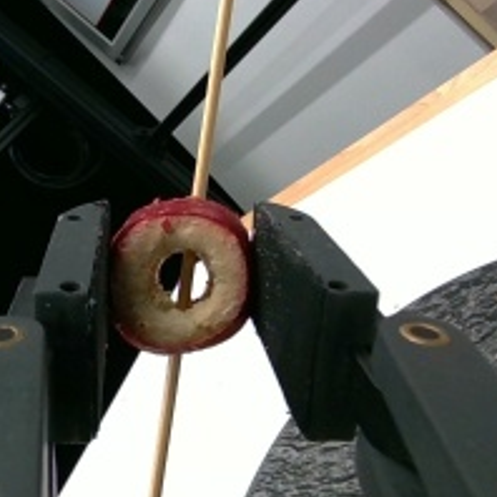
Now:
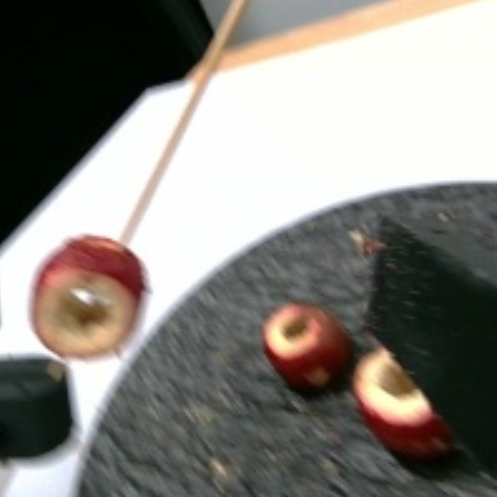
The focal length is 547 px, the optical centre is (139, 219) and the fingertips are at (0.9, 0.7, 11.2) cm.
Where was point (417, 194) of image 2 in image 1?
[468, 284]
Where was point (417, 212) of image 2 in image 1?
[473, 301]
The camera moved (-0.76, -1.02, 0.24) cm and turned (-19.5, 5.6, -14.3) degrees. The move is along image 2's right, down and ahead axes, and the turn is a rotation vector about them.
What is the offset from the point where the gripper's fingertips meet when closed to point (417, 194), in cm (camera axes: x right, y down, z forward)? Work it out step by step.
Match in image 1: (468, 284)
Lens distortion: small
Without the rotation = (468, 284) rotated by (19.5, -5.6, 14.3) degrees = (396, 168)
Disparity in y = 168 - 194 = -26 px
Pixels from centre = 168 - 219 = -51 px
Depth = (focal length · move down - pixels from centre · move ahead) / disparity = (547 · (-1.02) - (-51) · 0.24) / (-26) = (-557.94 - (-12.24)) / (-26) = -545.7 / (-26) = 21.0 cm
Right of the camera = (x - centre x) · depth / focal length = (417 - 139) · 21.0 / 547 = 10.7 cm
Down from the camera = (y - centre y) · depth / focal length = (194 - 219) · 21.0 / 547 = -1.0 cm
Offset = (right, down, depth) - fingertips = (10.7, -1.0, 21.0) - (0.9, 0.7, 11.2) = (9.8, -1.7, 9.8) cm
Would the fingertips close on that exact spot? no
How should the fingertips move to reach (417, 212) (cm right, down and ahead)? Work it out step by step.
Match in image 1: (473, 301)
Lens distortion: small
Without the rotation = (473, 301) rotated by (19.5, -5.6, 14.3) degrees = (393, 185)
Disparity in y = 185 - 212 = -27 px
Pixels from centre = 185 - 219 = -34 px
Depth = (focal length · move down - pixels from centre · move ahead) / disparity = (547 · (-1.02) - (-34) · 0.24) / (-27) = (-557.94 - (-8.16)) / (-27) = -549.78 / (-27) = 20.4 cm
Right of the camera = (x - centre x) · depth / focal length = (417 - 139) · 20.4 / 547 = 10.4 cm
Down from the camera = (y - centre y) · depth / focal length = (212 - 219) · 20.4 / 547 = -0.3 cm
Offset = (right, down, depth) - fingertips = (10.4, -0.3, 20.4) - (0.9, 0.7, 11.2) = (9.5, -1.0, 9.2) cm
Would the fingertips close on that exact spot? no
